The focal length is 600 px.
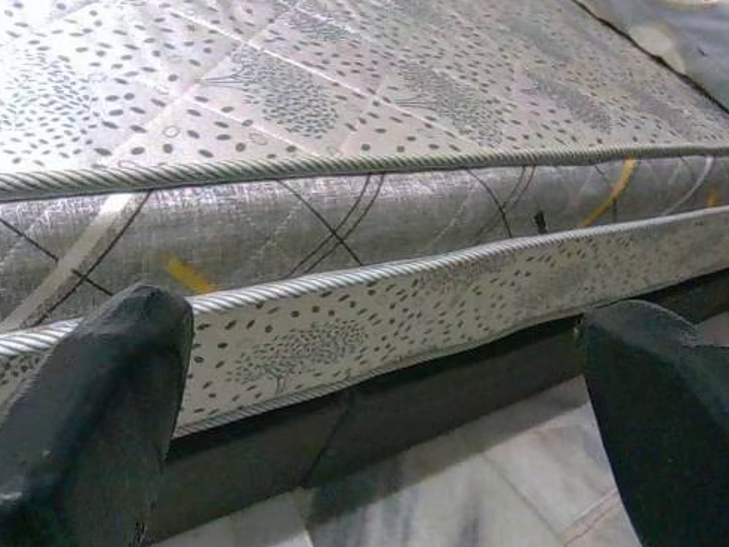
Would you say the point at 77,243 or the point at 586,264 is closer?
the point at 77,243

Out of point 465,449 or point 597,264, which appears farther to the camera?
point 465,449

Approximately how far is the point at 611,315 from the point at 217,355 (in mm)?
306

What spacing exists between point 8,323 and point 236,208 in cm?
12.3

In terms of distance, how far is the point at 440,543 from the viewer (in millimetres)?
700

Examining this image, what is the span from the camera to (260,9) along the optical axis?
0.492 metres

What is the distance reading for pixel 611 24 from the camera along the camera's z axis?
89.0 cm

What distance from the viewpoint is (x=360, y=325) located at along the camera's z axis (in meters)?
0.435

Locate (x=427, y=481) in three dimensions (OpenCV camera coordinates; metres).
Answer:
(0.078, 0.259, 0.750)

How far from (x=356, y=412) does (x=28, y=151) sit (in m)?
0.372

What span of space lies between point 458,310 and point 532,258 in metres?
0.075

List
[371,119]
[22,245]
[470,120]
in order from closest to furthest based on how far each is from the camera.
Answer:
[22,245] < [371,119] < [470,120]

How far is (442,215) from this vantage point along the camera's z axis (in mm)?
414

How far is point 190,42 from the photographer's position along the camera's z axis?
41.4 centimetres

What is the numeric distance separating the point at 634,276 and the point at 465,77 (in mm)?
337

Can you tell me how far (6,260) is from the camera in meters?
0.261

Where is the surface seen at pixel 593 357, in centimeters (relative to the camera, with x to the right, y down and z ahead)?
(3.7, 1.4, 9.9)

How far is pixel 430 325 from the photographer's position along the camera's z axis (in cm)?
50.0

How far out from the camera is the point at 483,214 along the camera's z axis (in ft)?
1.448

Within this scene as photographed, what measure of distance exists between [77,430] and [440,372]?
0.567 metres

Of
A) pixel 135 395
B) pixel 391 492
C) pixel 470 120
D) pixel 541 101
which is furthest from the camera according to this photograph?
pixel 391 492

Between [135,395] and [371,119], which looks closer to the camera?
[135,395]

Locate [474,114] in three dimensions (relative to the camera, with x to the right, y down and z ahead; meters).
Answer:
(0.087, -0.126, 0.488)
